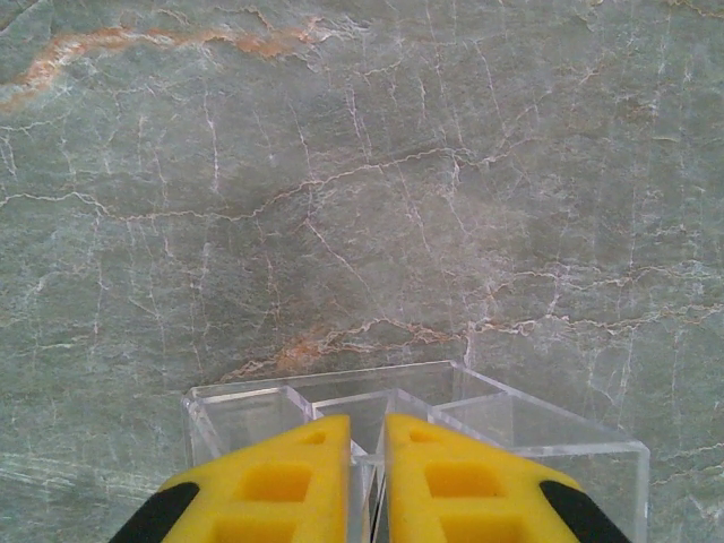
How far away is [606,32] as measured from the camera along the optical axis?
0.521 ft

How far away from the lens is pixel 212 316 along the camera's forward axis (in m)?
0.14

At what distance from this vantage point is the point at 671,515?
0.19 m

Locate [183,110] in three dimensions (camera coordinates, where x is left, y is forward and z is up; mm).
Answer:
(56, 134, 48)

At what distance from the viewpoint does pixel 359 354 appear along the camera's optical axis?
0.506 feet

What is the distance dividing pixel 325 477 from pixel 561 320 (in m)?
0.13

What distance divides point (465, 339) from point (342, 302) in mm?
48

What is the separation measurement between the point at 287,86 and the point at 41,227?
8.5 cm

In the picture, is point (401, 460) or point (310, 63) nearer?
point (401, 460)

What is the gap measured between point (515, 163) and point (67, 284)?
15.2 centimetres

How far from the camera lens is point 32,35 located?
12.4 cm

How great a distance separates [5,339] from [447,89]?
6.30 inches

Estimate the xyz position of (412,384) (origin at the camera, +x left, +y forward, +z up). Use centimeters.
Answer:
(-1.6, 15.9, -4.2)

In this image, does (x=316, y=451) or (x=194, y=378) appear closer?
(x=316, y=451)

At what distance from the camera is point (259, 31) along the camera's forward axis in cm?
13.6

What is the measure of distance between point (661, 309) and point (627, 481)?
0.241 feet

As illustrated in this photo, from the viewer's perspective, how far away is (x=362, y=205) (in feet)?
0.49

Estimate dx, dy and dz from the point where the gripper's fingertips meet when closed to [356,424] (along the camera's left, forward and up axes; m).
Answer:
(0.004, 0.058, -0.018)

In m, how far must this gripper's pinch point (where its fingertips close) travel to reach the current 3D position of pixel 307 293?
0.06

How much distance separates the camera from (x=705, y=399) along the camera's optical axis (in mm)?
188

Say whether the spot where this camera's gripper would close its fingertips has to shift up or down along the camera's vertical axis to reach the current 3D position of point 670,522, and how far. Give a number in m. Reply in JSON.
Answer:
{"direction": "down", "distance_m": 0.076}

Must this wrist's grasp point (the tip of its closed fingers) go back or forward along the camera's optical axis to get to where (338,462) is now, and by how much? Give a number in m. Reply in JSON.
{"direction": "back", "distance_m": 0.021}

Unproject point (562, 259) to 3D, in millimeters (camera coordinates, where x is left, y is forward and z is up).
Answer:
(-74, 166, 3)

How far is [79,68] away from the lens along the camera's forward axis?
12.7 cm
